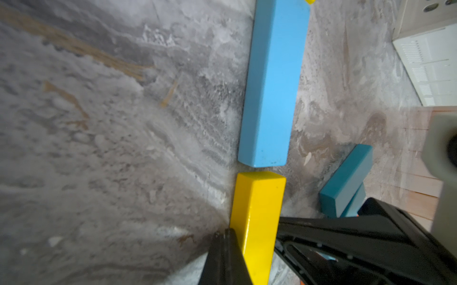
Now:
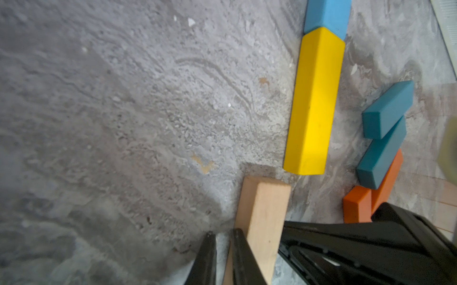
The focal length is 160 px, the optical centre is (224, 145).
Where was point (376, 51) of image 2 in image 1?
[333, 128]
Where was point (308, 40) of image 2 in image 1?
[240, 178]
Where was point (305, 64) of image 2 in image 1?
[237, 205]
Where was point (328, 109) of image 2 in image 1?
[266, 246]
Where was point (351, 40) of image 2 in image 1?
[302, 133]
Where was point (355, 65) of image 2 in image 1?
[309, 153]
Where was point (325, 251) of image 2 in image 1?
on the gripper
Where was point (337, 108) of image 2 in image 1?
[287, 206]
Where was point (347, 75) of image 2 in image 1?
[299, 168]
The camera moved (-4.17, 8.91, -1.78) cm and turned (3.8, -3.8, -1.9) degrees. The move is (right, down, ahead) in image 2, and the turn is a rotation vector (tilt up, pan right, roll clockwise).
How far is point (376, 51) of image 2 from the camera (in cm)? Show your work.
In image 1: (333, 128)
Lens distortion: small, but non-square pixels can throw off triangulation
Estimated depth ≈ 16.5 cm
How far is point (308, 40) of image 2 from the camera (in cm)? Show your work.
In image 1: (240, 178)
Lens distortion: small, but non-square pixels can throw off triangulation
Estimated depth ≈ 10.6 cm
